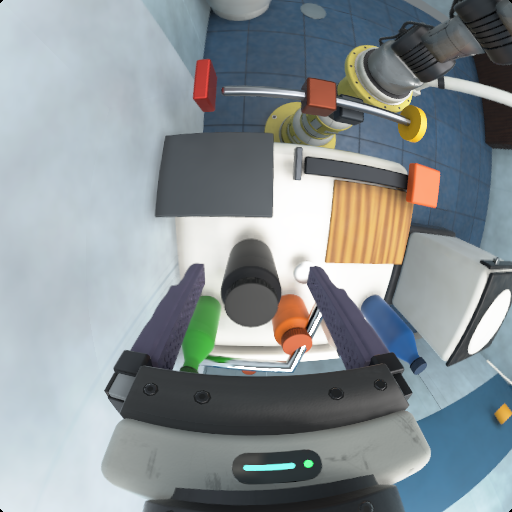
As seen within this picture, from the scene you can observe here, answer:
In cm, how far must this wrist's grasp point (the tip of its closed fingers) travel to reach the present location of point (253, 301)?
12.7

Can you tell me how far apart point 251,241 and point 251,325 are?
0.566 feet

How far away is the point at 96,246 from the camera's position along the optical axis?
6.96 inches

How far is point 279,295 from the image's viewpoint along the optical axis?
0.315 m

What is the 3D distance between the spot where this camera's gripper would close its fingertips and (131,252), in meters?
0.185

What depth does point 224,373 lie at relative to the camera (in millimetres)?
1387

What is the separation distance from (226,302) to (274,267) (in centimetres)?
10.4

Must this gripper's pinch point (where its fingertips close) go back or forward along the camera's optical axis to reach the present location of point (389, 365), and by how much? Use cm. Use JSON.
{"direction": "back", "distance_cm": 10.1}

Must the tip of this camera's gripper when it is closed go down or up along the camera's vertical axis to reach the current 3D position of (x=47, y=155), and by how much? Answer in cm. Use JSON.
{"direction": "up", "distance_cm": 8.9}

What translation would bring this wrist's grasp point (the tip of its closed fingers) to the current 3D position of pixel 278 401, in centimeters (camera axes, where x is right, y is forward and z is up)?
(0.5, -11.9, -2.4)

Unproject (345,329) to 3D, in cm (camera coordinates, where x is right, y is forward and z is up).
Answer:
(4.3, 9.5, -3.6)

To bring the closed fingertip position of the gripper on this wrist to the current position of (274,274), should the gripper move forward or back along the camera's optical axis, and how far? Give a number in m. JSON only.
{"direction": "forward", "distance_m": 0.146}

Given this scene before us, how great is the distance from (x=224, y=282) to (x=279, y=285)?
0.261ft

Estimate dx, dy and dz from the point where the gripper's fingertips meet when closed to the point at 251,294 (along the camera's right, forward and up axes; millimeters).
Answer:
(-7, 114, -36)

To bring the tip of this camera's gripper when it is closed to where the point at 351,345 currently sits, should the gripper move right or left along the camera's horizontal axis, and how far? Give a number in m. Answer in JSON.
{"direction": "right", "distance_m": 0.043}

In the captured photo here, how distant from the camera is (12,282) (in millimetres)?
75

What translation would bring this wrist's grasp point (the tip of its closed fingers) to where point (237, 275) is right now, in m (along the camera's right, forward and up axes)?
(-0.026, 0.132, -0.013)

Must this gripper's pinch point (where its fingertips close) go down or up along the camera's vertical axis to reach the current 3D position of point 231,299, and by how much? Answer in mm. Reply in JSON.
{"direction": "down", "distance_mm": 43}

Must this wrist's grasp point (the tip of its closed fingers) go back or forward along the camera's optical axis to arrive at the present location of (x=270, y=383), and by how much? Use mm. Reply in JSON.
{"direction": "back", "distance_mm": 113}

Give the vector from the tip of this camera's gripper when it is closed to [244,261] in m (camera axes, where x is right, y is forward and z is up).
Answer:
(-0.018, 0.155, 0.006)
